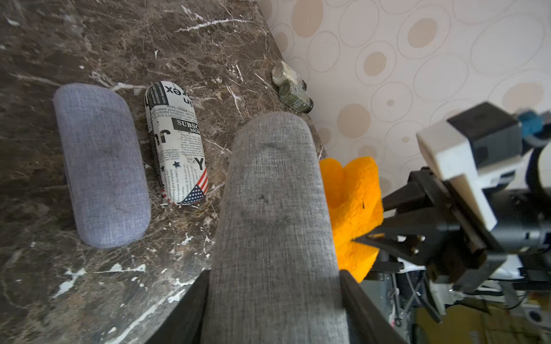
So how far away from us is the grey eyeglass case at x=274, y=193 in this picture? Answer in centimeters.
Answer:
10.1
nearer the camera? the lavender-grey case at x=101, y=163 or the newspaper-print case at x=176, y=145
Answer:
lavender-grey case
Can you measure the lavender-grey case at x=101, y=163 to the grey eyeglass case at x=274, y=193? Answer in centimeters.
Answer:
18.7
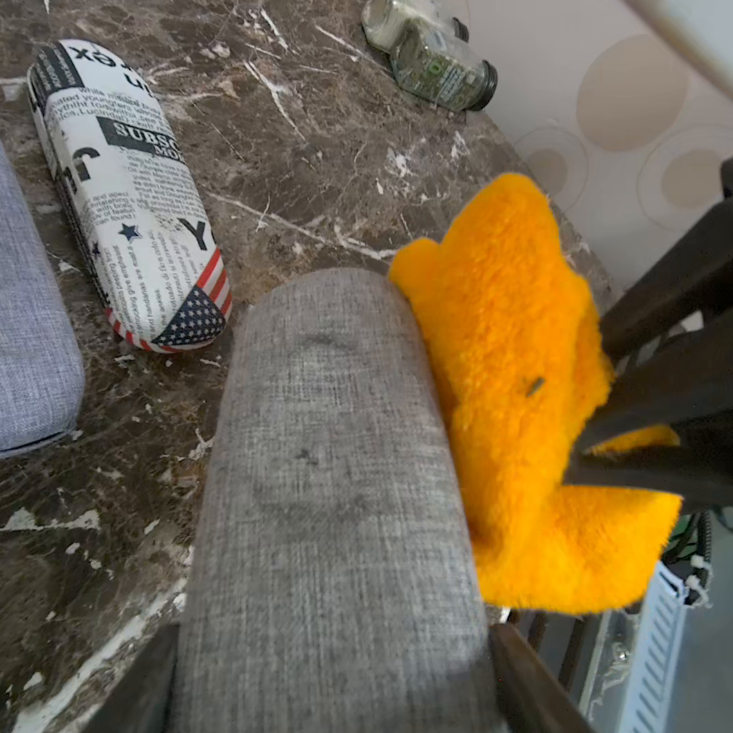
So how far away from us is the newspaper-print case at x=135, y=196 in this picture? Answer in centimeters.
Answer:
21.1
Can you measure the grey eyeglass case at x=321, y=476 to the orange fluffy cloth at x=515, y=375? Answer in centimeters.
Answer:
5.1
